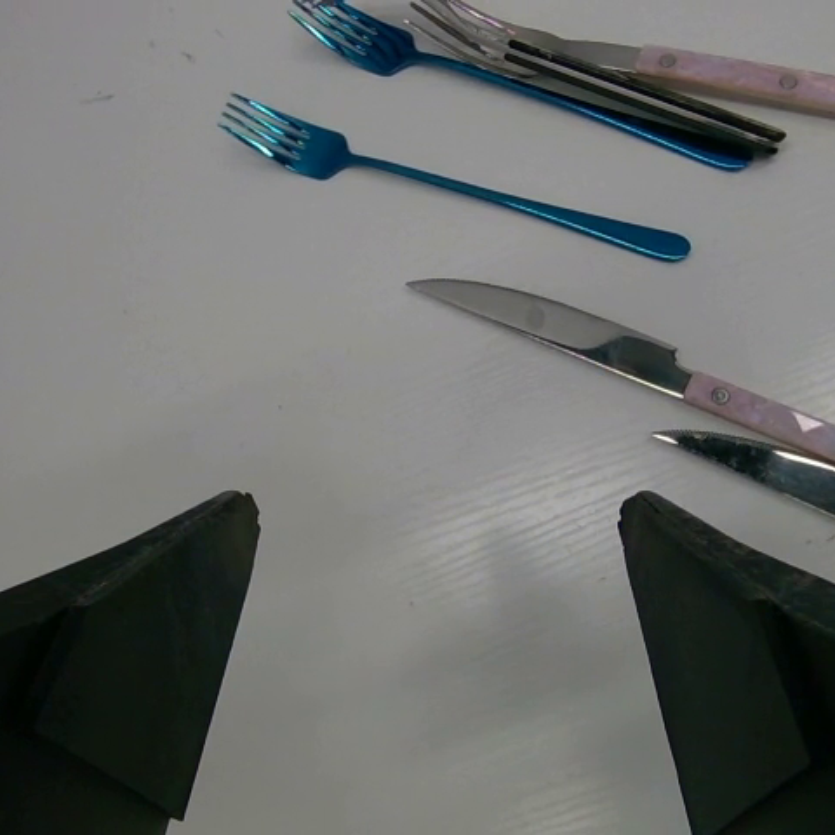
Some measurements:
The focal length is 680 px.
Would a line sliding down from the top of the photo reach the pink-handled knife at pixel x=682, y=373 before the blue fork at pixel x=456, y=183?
no
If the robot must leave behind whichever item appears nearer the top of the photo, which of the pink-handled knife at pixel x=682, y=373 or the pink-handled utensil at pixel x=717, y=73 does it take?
the pink-handled knife
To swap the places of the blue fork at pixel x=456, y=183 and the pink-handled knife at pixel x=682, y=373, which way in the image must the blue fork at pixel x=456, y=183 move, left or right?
right
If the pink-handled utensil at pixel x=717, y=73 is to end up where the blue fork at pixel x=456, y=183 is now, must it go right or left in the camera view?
left
